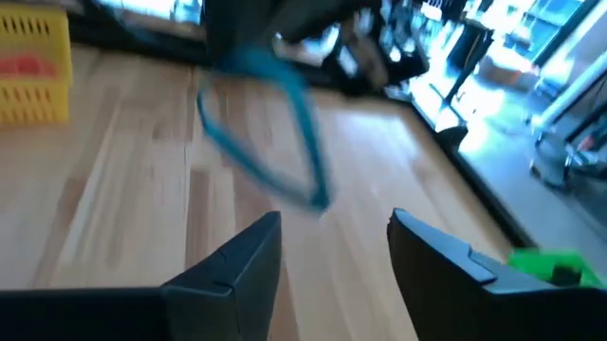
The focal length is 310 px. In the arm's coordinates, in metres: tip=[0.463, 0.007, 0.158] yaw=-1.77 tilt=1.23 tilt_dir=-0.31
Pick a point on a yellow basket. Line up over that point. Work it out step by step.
Yellow basket: pixel (34, 33)
Going straight down, the gripper lands: below the picture
Gap right in the picture ≈ -0.306 m
Gap up in the picture ≈ 0.300 m
Picture right, in the arm's axes = (cos(yaw), sin(yaw)) = (cos(-1.77), sin(-1.77)) = (-0.198, -0.980)
Picture up, in the arm's axes = (-sin(yaw), cos(yaw)) = (0.980, -0.198)
Move = gap right × picture right + gap up × picture up = -0.306 × (-0.198, -0.980) + 0.300 × (0.980, -0.198) = (0.355, 0.240) m
Goal = tip + move = (0.463, 0.007) + (0.355, 0.240) = (0.818, 0.247) m
Distance to move = √(0.355² + 0.240²) = 0.429 m
Lined up to begin with (within 0.02 m)? 0.429 ≥ 0.02, so no
